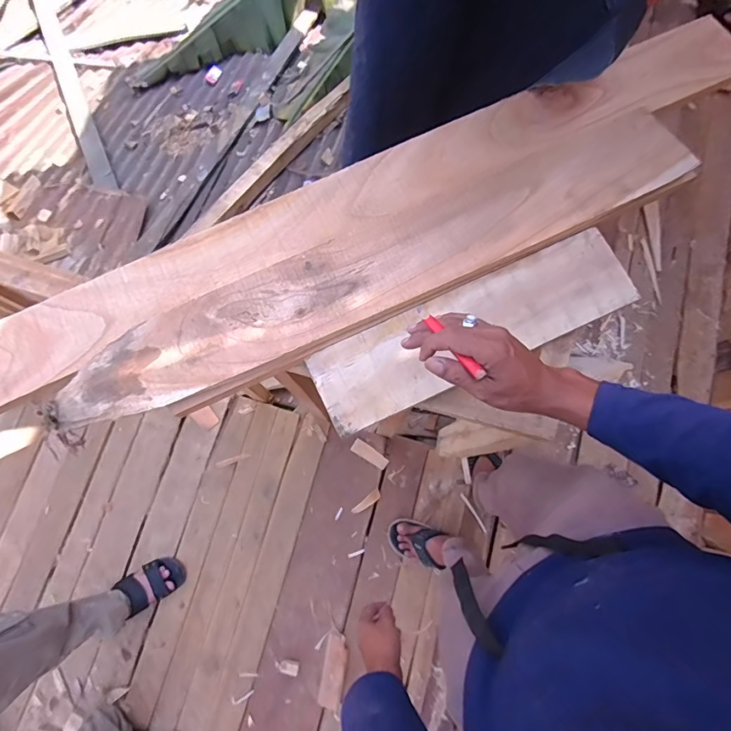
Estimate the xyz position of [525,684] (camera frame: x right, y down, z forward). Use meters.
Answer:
(0.123, 0.245, 0.340)

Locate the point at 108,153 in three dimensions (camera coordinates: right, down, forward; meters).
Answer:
(-1.343, -1.107, 2.311)

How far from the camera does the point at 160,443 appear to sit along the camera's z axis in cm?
134.8

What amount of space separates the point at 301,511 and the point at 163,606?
1.523 ft

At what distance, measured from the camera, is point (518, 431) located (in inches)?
23.98

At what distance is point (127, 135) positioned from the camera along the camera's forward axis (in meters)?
2.379

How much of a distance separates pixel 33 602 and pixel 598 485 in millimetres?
1487

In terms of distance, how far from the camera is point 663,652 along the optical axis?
246 mm

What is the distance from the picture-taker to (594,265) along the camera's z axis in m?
0.621

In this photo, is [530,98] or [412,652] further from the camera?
[412,652]

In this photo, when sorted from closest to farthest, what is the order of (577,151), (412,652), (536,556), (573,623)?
1. (573,623)
2. (536,556)
3. (577,151)
4. (412,652)

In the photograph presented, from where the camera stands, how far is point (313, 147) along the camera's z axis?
2248 millimetres

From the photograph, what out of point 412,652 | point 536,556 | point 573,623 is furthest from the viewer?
point 412,652

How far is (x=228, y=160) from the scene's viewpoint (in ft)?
7.320

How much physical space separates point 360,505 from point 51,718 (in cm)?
102.7

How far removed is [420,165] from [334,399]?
1.202 feet

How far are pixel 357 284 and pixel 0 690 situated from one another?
93.1 centimetres

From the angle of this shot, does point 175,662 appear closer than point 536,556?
No

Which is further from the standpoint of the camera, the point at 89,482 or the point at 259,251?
the point at 89,482

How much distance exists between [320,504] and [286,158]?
169.8cm

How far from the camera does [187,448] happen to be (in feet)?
4.412

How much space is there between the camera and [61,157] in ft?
7.461

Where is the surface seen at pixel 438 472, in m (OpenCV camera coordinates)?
(0.221, 0.324, 1.332)
